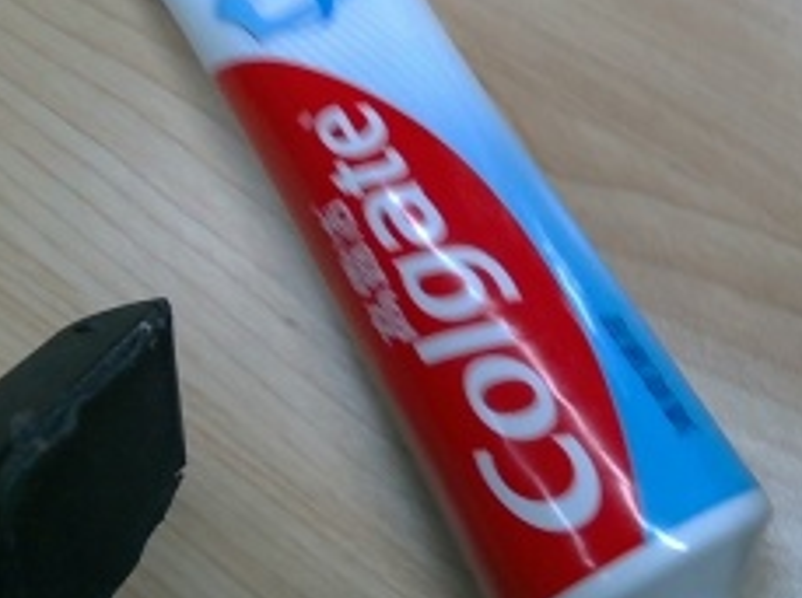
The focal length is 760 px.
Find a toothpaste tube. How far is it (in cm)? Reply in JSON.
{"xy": [607, 508], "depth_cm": 8.9}
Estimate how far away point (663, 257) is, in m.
0.141
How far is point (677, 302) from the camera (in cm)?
13.7
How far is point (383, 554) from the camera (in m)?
0.120
